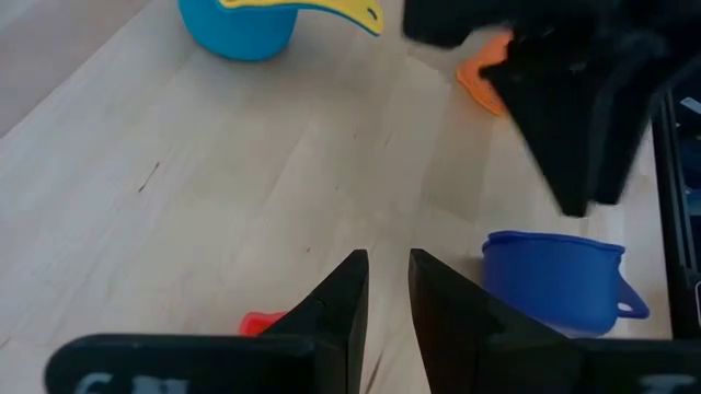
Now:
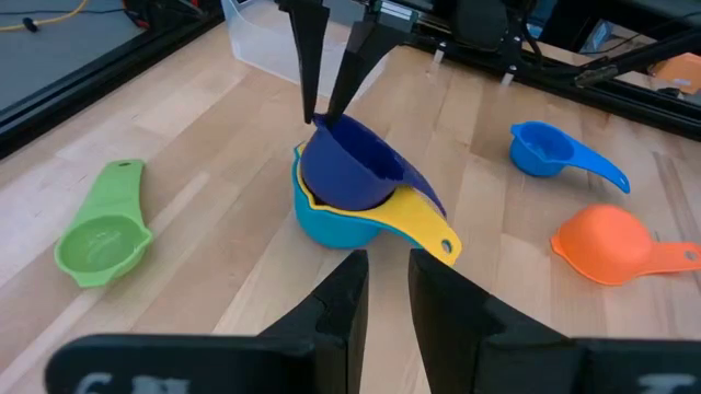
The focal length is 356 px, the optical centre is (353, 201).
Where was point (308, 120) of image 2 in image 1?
moved
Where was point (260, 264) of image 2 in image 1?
[108, 39]
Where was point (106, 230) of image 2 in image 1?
out of view
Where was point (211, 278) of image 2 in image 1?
[38, 42]
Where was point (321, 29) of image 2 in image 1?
moved
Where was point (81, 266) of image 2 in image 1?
out of view
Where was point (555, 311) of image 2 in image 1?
[439, 133]
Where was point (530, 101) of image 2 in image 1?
out of view
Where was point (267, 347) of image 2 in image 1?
on the gripper
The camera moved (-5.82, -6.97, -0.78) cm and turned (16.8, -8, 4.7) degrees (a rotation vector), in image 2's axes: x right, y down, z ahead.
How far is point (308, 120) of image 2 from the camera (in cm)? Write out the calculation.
Same point in image 1: it moved, so can't triangulate
Estimated depth ≈ 24.1 cm
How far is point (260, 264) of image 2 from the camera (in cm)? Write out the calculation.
Same point in image 1: (108, 39)
Lens distortion: small
Without the rotation = (108, 39) rotated by (-16.8, 8, -4.7) degrees = (183, 176)
Shift in y = 176 - 264 = -88 px
Pixels from centre = 176 - 201 = -25 px
Depth = (focal length * move down - pixels from centre * move ahead) / shift = (356 * (-6.97) - (-25) * (-0.78)) / (-88) = (-2481.32 - 19.5) / (-88) = -2500.82 / (-88) = 28.4 cm
